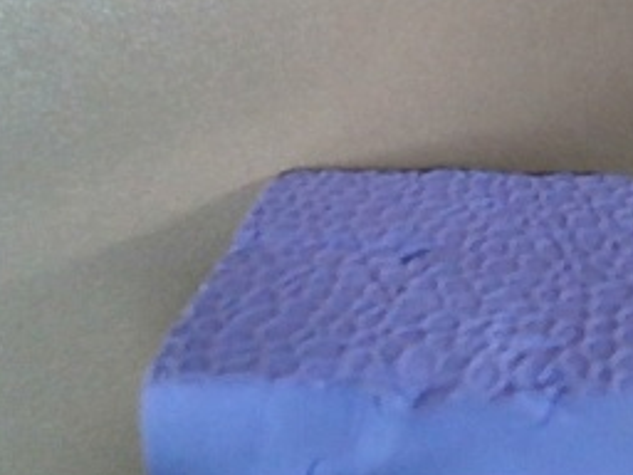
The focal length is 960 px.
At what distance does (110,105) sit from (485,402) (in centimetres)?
8.2

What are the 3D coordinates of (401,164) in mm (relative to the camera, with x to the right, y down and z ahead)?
(14, -12, 153)

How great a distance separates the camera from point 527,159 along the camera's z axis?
150 millimetres

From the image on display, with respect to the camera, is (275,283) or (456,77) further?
(456,77)

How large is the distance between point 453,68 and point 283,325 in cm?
5.4

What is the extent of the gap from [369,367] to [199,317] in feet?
0.072

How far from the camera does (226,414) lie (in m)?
0.104

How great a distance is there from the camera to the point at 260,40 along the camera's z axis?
0.147 meters

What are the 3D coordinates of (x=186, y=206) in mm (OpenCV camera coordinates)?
(-20, -5, 160)

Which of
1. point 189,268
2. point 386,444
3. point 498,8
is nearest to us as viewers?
point 386,444

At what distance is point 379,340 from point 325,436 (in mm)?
12

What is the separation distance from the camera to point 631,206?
0.450 ft

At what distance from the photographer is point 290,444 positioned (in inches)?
4.10

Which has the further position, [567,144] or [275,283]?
[567,144]

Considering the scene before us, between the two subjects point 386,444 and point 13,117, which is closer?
point 386,444

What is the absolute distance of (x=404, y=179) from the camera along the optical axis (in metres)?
0.149

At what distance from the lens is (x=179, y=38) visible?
148 millimetres

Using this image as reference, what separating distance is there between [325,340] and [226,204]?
0.055m

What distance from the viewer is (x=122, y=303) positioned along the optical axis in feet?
0.554

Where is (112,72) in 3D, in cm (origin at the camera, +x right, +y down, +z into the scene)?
(-3.0, -2.5, 15.2)

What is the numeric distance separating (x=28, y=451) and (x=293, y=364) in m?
0.095

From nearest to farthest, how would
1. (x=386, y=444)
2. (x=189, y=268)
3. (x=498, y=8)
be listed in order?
(x=386, y=444)
(x=498, y=8)
(x=189, y=268)

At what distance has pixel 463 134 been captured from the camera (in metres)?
0.149
